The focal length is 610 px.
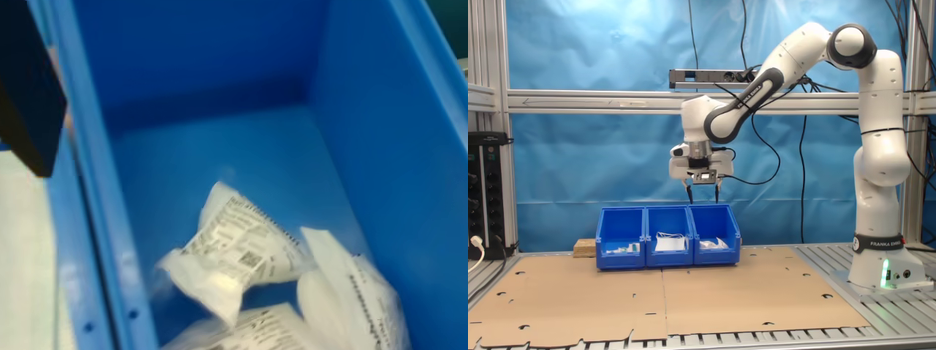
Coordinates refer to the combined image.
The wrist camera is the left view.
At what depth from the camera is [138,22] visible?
30.3cm

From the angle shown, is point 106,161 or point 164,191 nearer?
point 106,161

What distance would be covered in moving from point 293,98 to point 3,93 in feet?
0.982

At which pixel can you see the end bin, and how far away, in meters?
(398, 187), 0.289 meters

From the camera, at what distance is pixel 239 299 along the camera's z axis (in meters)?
0.281

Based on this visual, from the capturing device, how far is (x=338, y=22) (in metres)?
0.322

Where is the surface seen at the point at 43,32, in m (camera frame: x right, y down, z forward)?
(-0.070, -0.052, 0.231)

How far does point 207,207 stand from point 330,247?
0.258 feet

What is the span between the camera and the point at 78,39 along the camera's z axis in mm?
233

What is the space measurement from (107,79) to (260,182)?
10.2 centimetres

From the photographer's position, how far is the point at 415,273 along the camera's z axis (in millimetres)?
288

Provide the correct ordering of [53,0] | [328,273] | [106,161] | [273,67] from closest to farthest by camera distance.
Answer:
[106,161]
[53,0]
[328,273]
[273,67]

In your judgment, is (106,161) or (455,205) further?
(455,205)

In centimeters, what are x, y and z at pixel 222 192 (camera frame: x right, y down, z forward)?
(-0.6, 0.9, 32.3)

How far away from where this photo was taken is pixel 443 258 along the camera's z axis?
0.262 metres

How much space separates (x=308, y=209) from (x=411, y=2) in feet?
0.421

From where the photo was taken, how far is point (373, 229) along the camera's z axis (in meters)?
0.326

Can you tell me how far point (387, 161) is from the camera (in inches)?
11.65
